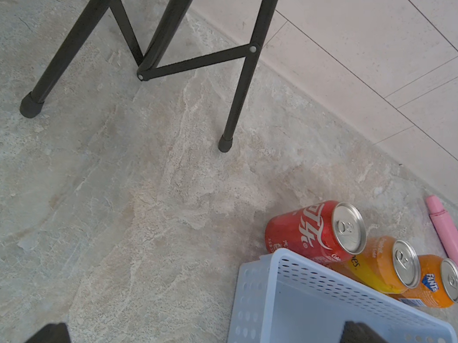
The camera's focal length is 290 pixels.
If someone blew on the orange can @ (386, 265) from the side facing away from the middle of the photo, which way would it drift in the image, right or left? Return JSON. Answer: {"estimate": "left"}
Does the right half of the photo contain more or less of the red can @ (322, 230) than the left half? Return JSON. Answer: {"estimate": "more"}
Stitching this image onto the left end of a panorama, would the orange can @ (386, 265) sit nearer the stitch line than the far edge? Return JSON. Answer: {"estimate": "yes"}
